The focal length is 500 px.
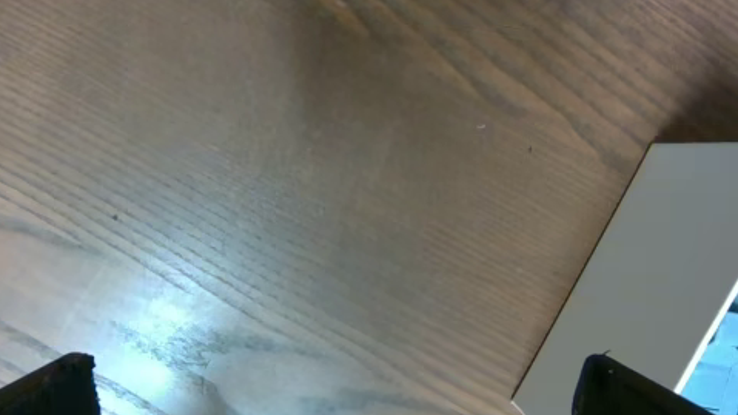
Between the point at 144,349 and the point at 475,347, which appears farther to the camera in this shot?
the point at 475,347

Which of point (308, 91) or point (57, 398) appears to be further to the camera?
point (308, 91)

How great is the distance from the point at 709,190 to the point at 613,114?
75mm

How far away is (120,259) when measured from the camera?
281 millimetres

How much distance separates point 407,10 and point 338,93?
0.062 m

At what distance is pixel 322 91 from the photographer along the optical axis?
28.8 cm

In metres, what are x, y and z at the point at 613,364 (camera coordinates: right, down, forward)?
(0.043, 0.028, 0.091)

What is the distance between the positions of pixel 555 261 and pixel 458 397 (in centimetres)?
10.6

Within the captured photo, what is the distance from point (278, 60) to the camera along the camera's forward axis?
0.282 m

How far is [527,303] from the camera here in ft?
1.065

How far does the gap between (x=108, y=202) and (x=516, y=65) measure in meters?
0.253

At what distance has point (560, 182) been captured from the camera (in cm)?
31.8

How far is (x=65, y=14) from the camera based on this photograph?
26.1 centimetres

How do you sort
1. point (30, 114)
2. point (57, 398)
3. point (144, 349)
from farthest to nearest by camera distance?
1. point (144, 349)
2. point (30, 114)
3. point (57, 398)

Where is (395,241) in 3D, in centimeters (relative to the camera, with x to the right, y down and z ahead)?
(1.5, 2.0, 30.6)

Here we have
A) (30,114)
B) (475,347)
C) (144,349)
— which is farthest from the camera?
(475,347)

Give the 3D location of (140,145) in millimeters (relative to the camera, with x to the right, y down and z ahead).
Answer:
(-130, -35, 275)

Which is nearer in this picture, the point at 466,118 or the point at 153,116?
the point at 153,116

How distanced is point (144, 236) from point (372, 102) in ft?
0.506

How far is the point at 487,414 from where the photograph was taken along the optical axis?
1.081ft

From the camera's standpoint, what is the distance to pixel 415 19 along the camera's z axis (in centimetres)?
29.2

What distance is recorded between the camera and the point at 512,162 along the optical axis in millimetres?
312

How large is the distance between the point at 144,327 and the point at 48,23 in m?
0.180
